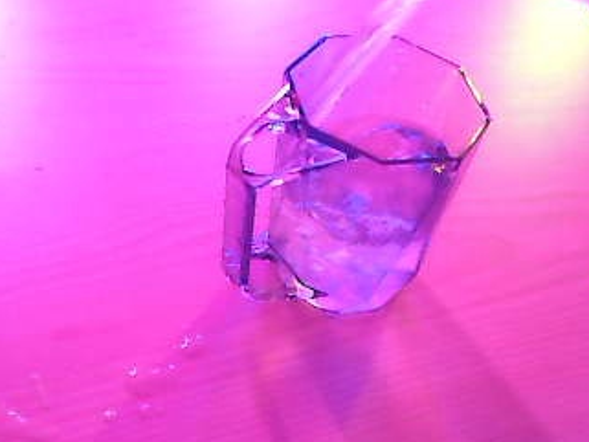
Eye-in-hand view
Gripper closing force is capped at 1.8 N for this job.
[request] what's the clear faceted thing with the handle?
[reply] a mug
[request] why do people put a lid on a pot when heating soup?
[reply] It keeps the heat in so the soup warms up faster.
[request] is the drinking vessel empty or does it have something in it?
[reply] partly filled with clear liquid
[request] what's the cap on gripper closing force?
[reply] The closing force is capped at 1.8 N.
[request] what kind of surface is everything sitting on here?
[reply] a wood-grain tabletop under pink light
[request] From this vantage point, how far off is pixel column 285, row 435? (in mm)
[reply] approx. 327 millimeters
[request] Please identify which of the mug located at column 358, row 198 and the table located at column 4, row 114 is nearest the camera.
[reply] the mug
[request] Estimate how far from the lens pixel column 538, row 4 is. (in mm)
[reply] approx. 593 millimeters
